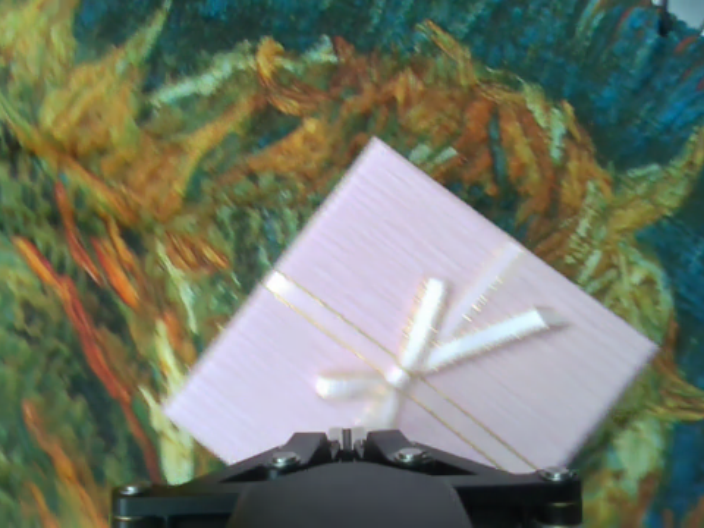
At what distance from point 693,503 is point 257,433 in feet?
0.94

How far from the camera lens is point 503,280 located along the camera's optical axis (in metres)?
0.29

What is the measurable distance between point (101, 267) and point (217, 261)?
0.187 ft

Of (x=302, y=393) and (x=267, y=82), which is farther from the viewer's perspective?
(x=267, y=82)

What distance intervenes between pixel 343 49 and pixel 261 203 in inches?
3.53

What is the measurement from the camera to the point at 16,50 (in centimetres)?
31.8

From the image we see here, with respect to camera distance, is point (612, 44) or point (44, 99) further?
point (612, 44)

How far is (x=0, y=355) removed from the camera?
1.099ft

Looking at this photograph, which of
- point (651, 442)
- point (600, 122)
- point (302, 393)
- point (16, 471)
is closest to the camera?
point (302, 393)

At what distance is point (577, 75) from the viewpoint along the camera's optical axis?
36.2 centimetres

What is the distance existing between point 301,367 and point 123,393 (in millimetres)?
117

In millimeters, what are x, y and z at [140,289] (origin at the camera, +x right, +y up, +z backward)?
(-109, -13, -341)

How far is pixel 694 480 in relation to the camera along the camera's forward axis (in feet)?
1.33

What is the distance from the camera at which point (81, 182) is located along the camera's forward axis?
0.32 meters

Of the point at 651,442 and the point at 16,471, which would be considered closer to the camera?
the point at 16,471

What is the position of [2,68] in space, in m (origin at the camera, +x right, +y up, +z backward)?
(-0.166, 0.093, -0.318)

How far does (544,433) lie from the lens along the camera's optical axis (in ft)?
0.98

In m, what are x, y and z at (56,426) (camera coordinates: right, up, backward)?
(-0.151, -0.083, -0.343)

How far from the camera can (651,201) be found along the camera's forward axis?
378 millimetres

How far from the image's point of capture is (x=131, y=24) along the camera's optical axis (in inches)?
12.75

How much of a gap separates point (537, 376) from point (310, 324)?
10.5 centimetres

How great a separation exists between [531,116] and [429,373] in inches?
6.25

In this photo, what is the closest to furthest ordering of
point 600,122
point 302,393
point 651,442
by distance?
point 302,393
point 600,122
point 651,442
